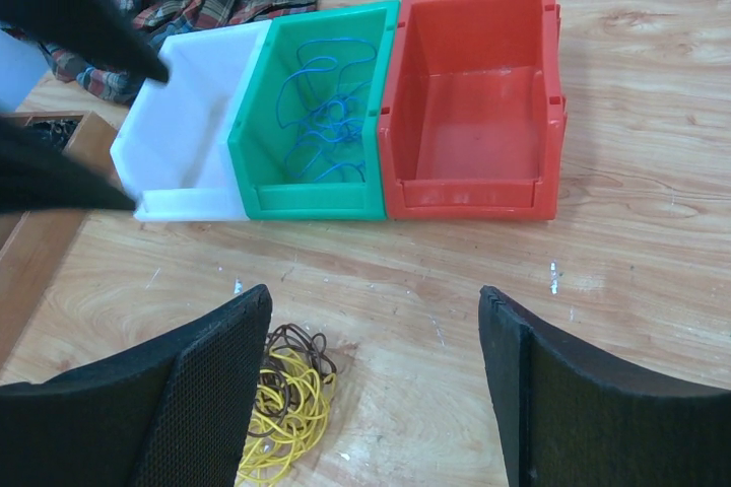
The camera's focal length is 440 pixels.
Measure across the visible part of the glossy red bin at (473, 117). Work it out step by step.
Actual size ≈ 12.2 cm
Edge pixels: (381, 110), (565, 110)
Size in pixels = 565 − 381 = 184 px
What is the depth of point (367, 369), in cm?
31.0
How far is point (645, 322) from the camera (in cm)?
27.7
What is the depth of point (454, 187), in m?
0.306
